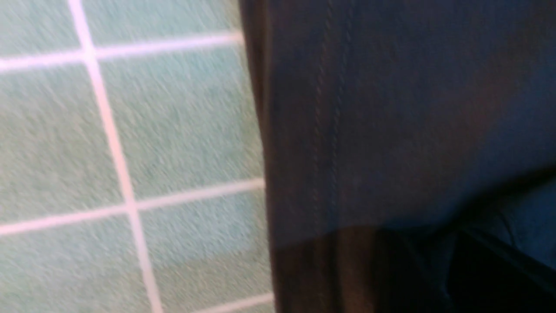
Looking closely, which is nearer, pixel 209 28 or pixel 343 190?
pixel 209 28

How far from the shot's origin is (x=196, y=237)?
0.114 meters

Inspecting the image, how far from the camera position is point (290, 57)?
100 millimetres

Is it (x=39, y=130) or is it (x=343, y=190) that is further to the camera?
(x=343, y=190)

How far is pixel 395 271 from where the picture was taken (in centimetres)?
9.6

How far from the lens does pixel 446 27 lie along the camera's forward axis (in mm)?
107

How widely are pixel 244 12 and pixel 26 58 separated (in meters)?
0.050

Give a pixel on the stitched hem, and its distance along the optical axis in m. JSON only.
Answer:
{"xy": [330, 130], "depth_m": 0.109}

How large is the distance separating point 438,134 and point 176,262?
0.086 m

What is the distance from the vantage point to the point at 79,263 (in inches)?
4.28

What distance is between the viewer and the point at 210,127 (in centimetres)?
10.4

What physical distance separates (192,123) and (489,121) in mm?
87

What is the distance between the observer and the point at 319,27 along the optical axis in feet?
0.325

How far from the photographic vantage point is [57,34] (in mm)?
88

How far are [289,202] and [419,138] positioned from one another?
4.2cm

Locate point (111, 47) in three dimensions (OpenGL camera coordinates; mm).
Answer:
(-39, 26, -92)

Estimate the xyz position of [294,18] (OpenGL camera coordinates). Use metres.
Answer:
(0.004, 0.035, -0.097)
